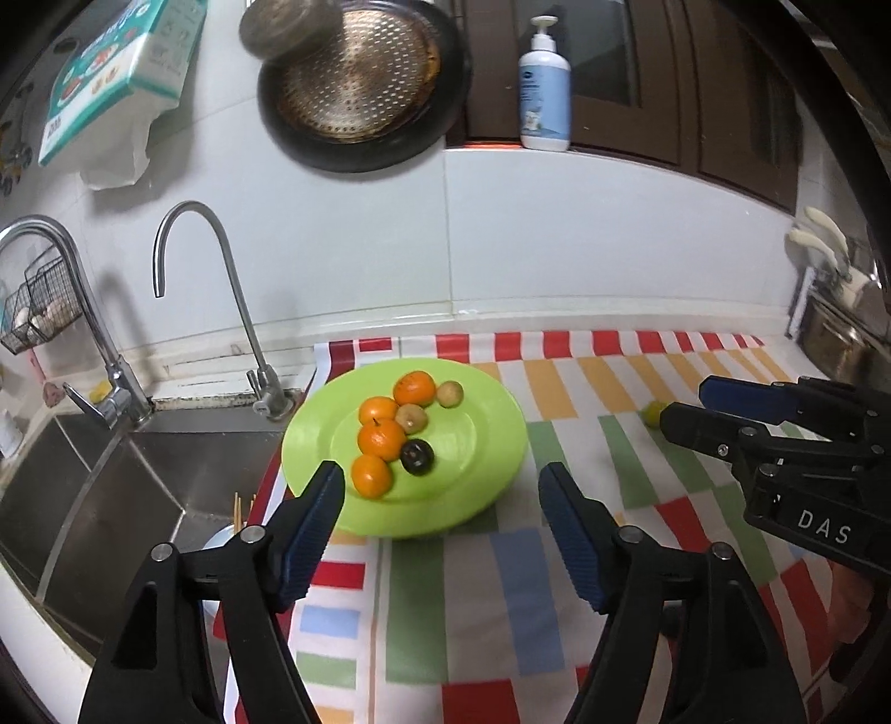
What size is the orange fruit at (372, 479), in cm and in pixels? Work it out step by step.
True span ≈ 3.5 cm
Edge pixels: (360, 455), (381, 495)
Apparent span = sqrt((381 - 360)^2 + (495 - 455)^2) = 45 px
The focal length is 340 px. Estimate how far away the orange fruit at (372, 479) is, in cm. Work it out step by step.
Distance from the camera = focal length * true span / apparent span = 340 * 3.5 / 45 = 26.4 cm
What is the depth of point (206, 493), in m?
0.426
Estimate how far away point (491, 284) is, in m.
0.409
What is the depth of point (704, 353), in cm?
40.5
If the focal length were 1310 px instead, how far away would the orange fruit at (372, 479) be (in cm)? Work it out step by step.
Distance from the camera = focal length * true span / apparent span = 1310 * 3.5 / 45 = 101.9 cm
